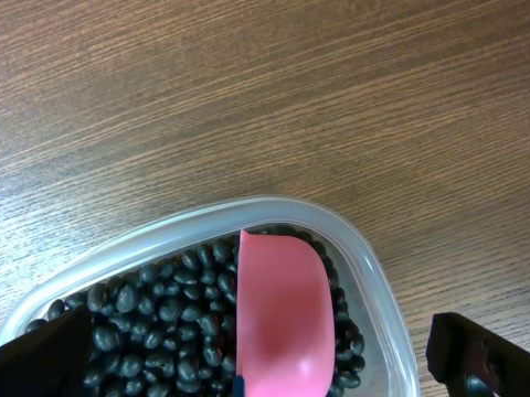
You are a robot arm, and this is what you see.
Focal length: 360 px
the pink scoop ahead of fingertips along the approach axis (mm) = 31
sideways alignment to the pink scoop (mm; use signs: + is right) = 7
